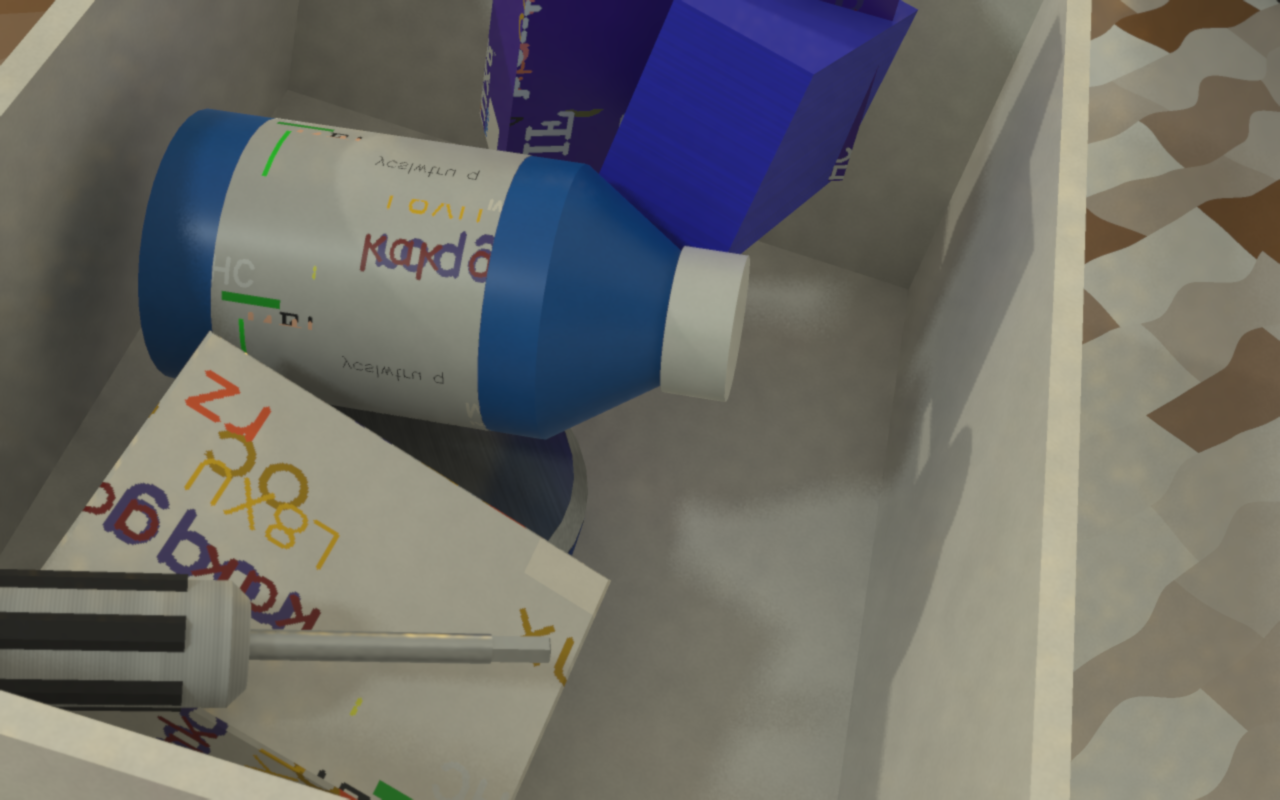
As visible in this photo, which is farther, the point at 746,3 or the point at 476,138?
the point at 476,138

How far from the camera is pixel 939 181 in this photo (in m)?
0.498

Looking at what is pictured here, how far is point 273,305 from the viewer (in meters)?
0.351

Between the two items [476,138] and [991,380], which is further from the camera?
[476,138]

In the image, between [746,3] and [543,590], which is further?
[746,3]

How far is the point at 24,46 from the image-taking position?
0.323 meters

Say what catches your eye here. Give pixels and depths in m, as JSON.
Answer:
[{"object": "bottle", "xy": [427, 276], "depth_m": 0.345}]

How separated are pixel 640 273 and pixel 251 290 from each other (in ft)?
0.247

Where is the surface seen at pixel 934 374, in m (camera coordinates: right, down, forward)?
(0.072, -0.006, 0.442)

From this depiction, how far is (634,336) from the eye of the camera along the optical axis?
35.3cm

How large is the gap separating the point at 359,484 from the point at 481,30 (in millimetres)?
198

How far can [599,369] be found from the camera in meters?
0.353

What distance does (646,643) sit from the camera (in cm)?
41.3

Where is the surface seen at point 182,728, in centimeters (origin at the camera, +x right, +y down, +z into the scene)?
(-7.7, 5.5, 30.6)

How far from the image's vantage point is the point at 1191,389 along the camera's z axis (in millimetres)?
529

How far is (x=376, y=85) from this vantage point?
0.514m

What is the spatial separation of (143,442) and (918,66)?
0.799 ft

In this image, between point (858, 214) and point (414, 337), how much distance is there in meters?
0.198
